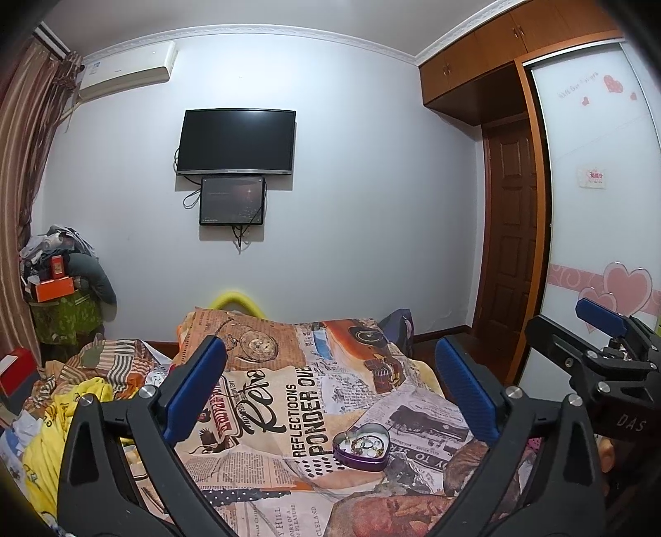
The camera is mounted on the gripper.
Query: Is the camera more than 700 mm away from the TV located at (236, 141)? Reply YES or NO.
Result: YES.
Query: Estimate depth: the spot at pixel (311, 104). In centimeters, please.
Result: 148.2 cm.
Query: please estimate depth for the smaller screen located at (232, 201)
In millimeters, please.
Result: 1380 mm.
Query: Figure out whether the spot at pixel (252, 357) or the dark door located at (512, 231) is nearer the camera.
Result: The spot at pixel (252, 357).
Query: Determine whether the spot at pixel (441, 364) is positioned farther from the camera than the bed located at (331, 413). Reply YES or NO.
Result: NO.
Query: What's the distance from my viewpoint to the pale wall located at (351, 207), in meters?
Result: 1.684 m.
